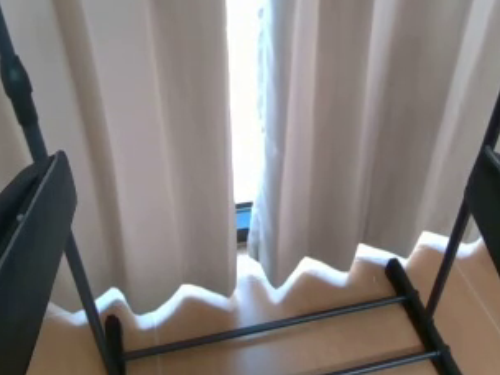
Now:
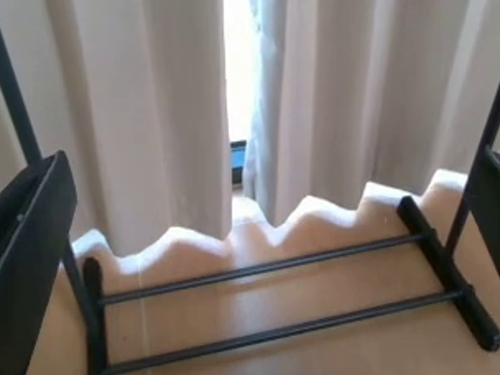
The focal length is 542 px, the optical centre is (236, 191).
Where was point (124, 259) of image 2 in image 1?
[141, 316]
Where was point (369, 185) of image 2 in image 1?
[360, 246]
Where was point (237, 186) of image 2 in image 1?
[242, 244]
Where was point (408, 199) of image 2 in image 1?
[395, 261]
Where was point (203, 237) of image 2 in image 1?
[211, 295]
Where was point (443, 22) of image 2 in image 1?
[423, 122]
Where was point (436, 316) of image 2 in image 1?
[416, 374]
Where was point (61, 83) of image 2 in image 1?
[92, 180]
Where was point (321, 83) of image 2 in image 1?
[317, 171]
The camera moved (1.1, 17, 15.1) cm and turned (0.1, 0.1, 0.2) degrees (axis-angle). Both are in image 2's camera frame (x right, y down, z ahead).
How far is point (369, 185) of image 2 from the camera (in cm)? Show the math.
In image 1: (360, 246)
Lens distortion: small
Corrected for the turn = (360, 246) rotated by (-0.1, -0.1, -0.2) degrees = (359, 247)
Disparity in y = 247 − 185 = 62 px
Pixels from centre = 247 − 191 = 56 px
Depth = (focal length × move down − pixels from centre × move ahead) ÷ disparity = (542 × 17 − 56 × 15.1) ÷ 62 = (9214 − 845.6) ÷ 62 = 8368.4 ÷ 62 = 135.0 cm
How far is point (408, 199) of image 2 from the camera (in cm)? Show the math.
In image 1: (395, 261)
Lens distortion: small
Corrected for the turn = (395, 261) rotated by (-0.1, -0.1, -0.2) degrees = (394, 261)
Disparity in y = 261 − 199 = 62 px
Pixels from centre = 261 − 191 = 70 px
Depth = (focal length × move down − pixels from centre × move ahead) ÷ disparity = (542 × 17 − 70 × 15.1) ÷ 62 = (9214 − 1057) ÷ 62 = 8157 ÷ 62 = 131.6 cm
